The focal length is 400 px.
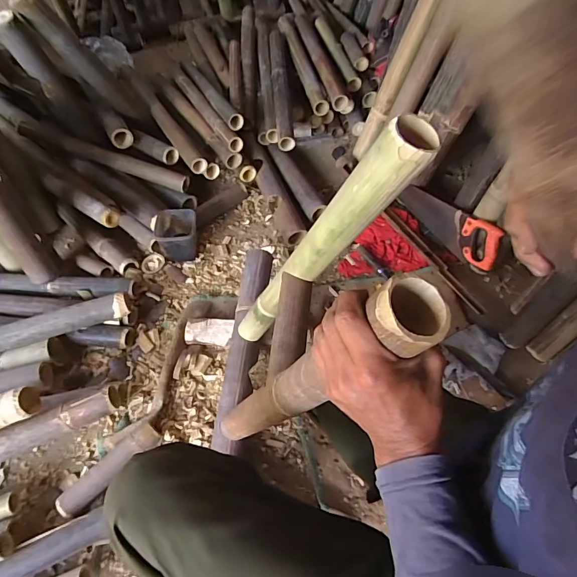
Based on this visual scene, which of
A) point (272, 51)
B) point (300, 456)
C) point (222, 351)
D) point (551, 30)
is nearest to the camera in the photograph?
point (551, 30)

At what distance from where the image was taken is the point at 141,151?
4.351 feet

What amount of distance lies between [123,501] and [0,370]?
0.772 metres

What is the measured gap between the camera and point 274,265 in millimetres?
1179

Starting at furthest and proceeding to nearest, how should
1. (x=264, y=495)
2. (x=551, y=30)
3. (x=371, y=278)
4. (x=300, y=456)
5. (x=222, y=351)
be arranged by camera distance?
1. (x=371, y=278)
2. (x=222, y=351)
3. (x=300, y=456)
4. (x=264, y=495)
5. (x=551, y=30)

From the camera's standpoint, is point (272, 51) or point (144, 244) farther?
point (272, 51)

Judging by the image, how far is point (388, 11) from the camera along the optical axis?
154.0cm

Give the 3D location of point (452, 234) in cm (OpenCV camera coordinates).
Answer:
(47.3, -15.6, 114.4)

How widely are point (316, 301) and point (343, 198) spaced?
23.73 inches

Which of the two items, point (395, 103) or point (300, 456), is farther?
point (395, 103)

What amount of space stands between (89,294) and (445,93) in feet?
3.683

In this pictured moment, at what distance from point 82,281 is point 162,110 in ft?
2.111

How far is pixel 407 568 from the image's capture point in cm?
29.9

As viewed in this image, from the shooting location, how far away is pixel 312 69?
1370 mm

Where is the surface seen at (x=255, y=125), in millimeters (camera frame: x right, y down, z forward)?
(-114, -566, 1376)

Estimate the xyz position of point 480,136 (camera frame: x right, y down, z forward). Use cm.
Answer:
(61.0, -48.1, 125.6)

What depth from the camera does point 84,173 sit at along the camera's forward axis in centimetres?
129.4

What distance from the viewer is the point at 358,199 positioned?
465 millimetres

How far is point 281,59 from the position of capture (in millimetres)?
1399

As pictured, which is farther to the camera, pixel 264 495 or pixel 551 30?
pixel 264 495

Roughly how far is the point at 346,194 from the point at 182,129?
100.1cm

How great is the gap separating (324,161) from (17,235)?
38.03 inches

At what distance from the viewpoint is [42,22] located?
103.9cm
